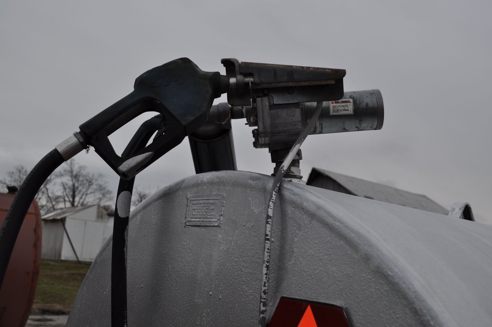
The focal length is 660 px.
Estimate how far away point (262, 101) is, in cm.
123.0
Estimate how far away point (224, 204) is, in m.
1.21
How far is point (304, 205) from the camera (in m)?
1.17
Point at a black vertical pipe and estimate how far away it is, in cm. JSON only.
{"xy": [214, 142], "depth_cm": 135.9}
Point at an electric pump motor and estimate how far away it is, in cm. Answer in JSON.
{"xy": [300, 115], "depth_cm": 123.1}
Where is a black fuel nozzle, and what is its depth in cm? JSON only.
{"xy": [159, 97], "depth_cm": 123.1}
